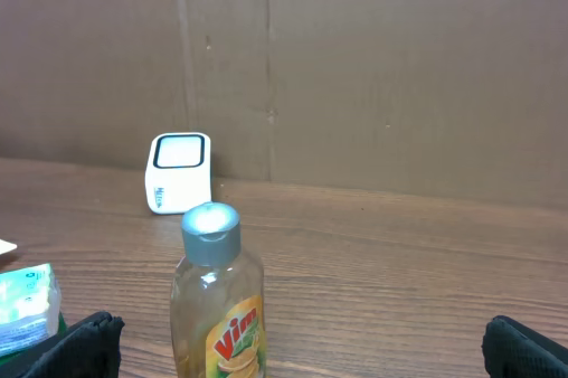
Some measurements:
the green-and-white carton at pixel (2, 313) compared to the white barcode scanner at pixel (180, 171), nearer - The green-and-white carton.
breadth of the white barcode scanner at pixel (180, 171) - 8.9 cm.
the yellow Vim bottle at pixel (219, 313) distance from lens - 19.9 cm.
